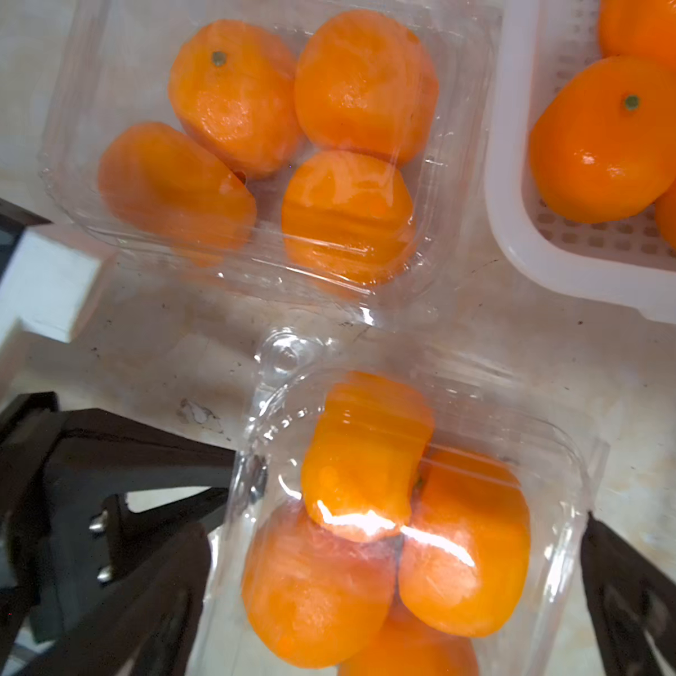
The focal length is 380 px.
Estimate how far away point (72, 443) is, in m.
0.15
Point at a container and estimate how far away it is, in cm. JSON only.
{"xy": [128, 36], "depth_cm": 26.6}
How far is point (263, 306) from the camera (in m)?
0.25
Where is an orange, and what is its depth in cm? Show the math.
Position in the image: (609, 142)
Endpoints: (562, 89), (661, 194)
Apparent size = √((661 − 562)² + (194 − 89)²) = 144 px
Actual size ≈ 7.0 cm
Distance = focal length × actual size / apparent size = 380 × 7.0 / 144 = 18.5 cm
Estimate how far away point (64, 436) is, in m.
0.15
